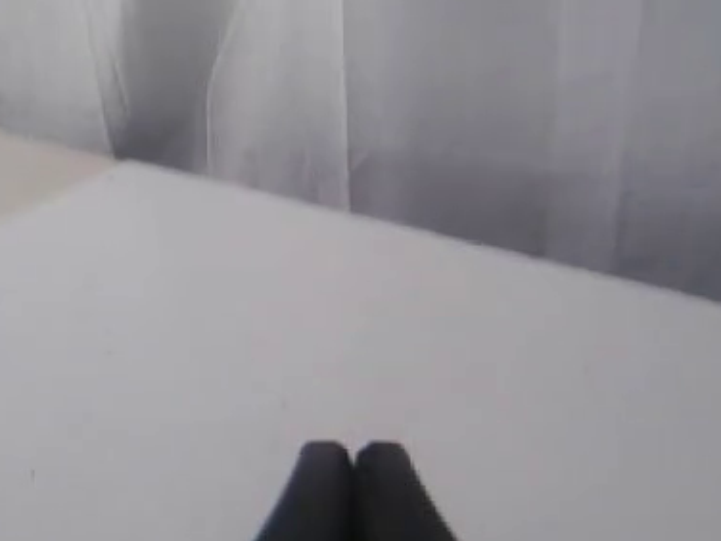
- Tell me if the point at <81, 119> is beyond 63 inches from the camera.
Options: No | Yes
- No
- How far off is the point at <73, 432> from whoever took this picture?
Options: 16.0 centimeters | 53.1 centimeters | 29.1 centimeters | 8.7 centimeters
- 53.1 centimeters
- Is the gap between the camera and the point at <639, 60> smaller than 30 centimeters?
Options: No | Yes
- No
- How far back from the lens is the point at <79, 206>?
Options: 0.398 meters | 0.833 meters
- 0.833 meters
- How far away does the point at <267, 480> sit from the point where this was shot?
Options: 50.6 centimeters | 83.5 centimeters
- 50.6 centimeters
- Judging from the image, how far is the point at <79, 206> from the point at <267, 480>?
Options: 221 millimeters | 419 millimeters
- 419 millimeters
